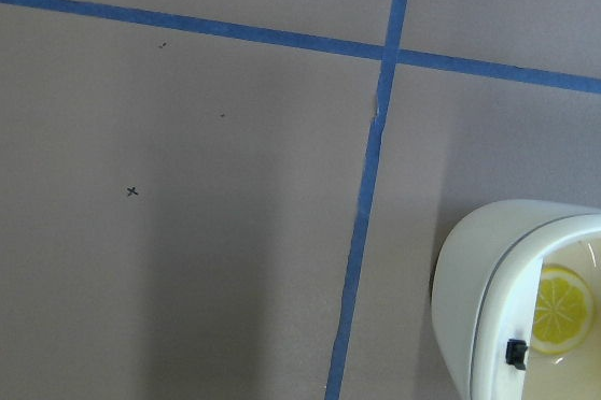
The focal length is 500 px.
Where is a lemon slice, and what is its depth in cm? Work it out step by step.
Pixel: (559, 309)
Endpoints: (558, 354), (570, 270)
Apparent size = sqrt((570 - 558)**2 + (354 - 270)**2) = 85 px
Actual size ~ 6.0 cm
Depth = focal length * actual size / apparent size = 500 * 6.0 / 85 = 35.3 cm
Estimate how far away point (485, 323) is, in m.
0.226
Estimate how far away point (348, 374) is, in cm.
36.2
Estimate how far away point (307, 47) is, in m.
0.350
